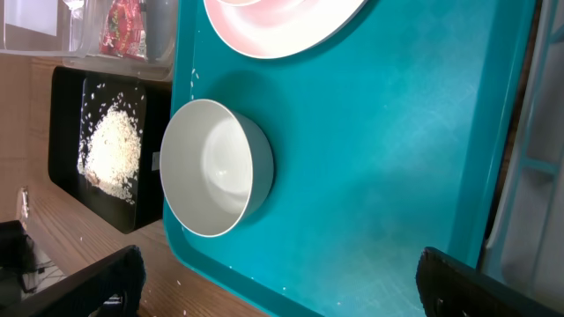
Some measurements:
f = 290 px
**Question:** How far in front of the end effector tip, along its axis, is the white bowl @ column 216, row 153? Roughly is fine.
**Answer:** About 20 centimetres along the axis.

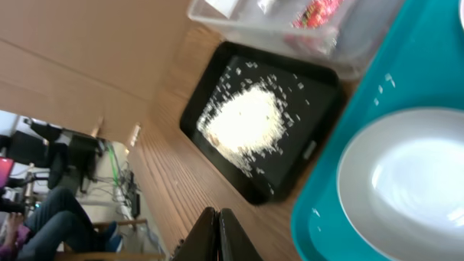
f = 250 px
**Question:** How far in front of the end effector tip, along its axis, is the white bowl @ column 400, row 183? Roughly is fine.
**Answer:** About 12 centimetres along the axis.

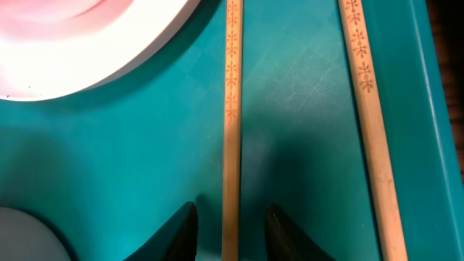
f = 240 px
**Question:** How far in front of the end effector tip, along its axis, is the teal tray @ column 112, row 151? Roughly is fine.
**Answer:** About 3 centimetres along the axis.

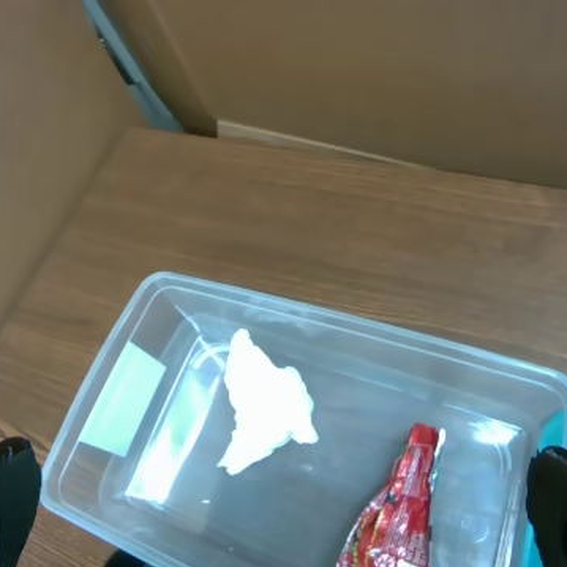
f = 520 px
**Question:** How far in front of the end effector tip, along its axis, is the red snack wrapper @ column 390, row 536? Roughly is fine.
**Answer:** About 17 centimetres along the axis.

